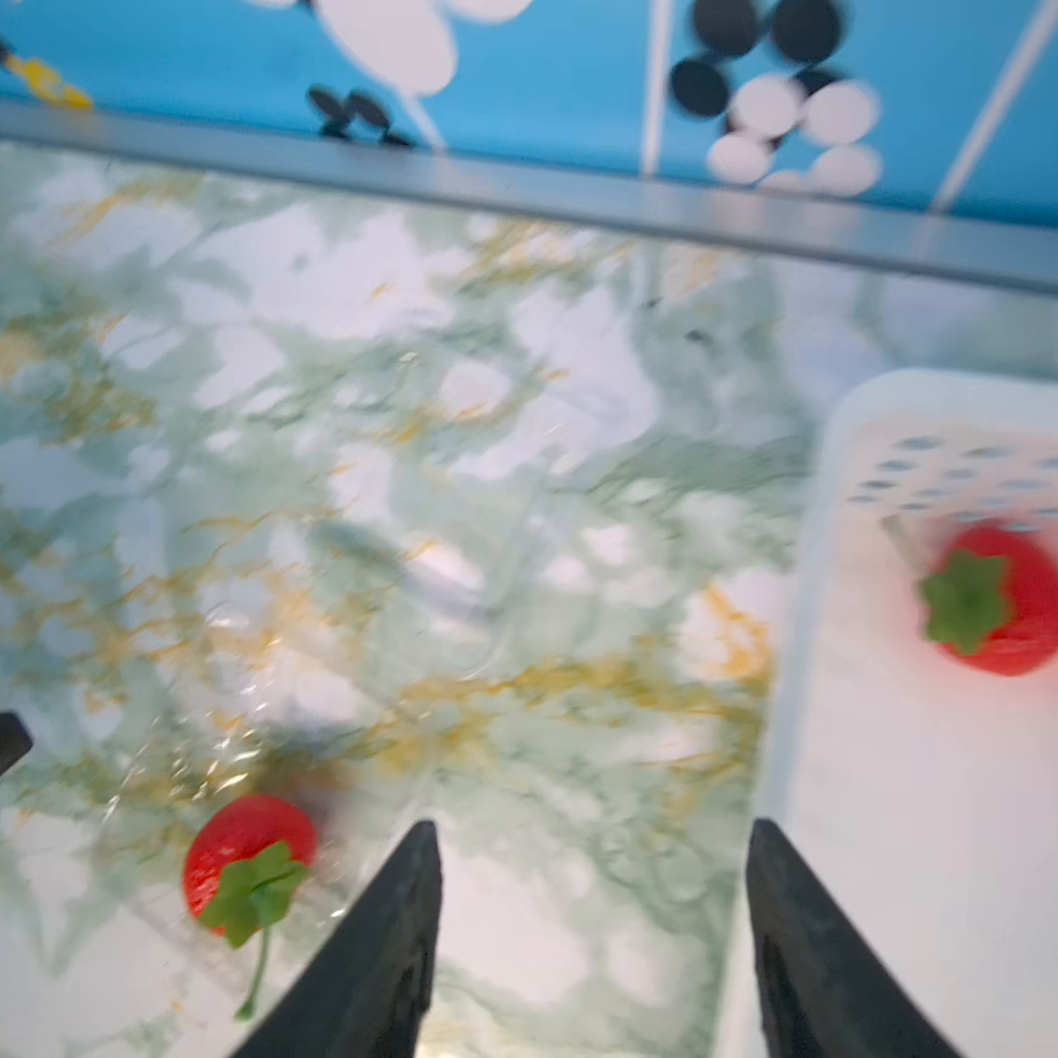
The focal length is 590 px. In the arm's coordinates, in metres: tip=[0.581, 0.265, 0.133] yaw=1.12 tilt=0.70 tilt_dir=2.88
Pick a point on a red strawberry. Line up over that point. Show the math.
Red strawberry: at (994, 592)
Going straight down, the gripper lands at: (626, 755)
Error right in the picture ≈ 0.107 m
Error up in the picture ≈ 0.047 m
Picture right, in the arm's axes = (cos(yaw), sin(yaw)) = (cos(1.12), sin(1.12)) = (0.436, 0.900)
Picture up, in the arm's axes = (-sin(yaw), cos(yaw)) = (-0.900, 0.436)
Move = error right * picture right + error up * picture up = 0.107 * (0.436, 0.900) + 0.047 * (-0.900, 0.436) = (0.004, 0.117) m
New position = tip + move = (0.581, 0.265) + (0.004, 0.117) = (0.585, 0.382) m
Length of the move = sqrt(0.004^2 + 0.117^2) = 0.117 m
Lined up to begin with (within 0.02 m)? 0.117 >= 0.02, so no
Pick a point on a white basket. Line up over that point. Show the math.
White basket: at (1017, 828)
Going straight down, the gripper lands at: (626, 755)
Error right in the picture ≈ 0.118 m
Error up in the picture ≈ -0.016 m
Picture right, in the arm's axes = (cos(yaw), sin(yaw)) = (cos(1.12), sin(1.12)) = (0.436, 0.900)
Picture up, in the arm's axes = (-sin(yaw), cos(yaw)) = (-0.900, 0.436)
Move = error right * picture right + error up * picture up = 0.118 * (0.436, 0.900) + (-0.016) * (-0.900, 0.436) = (0.066, 0.099) m
New position = tip + move = (0.581, 0.265) + (0.066, 0.099) = (0.647, 0.364) m
Length of the move = sqrt(0.066^2 + 0.099^2) = 0.119 m
Lined up to begin with (within 0.02 m)? 0.119 >= 0.02, so no
